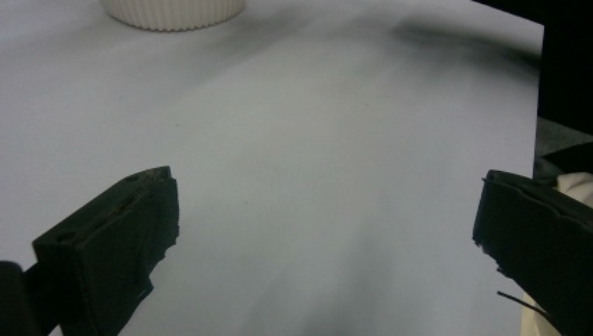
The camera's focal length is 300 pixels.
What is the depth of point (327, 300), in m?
0.142
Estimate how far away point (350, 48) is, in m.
0.312
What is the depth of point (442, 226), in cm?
17.9
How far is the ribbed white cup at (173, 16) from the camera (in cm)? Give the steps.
Actual size: about 11.7 cm
Opposite edges: (111, 16), (235, 16)
Size in pixels = 235 - 111 = 124 px
Distance = focal length * actual size / size in pixels = 300 * 11.7 / 124 = 28.3 cm
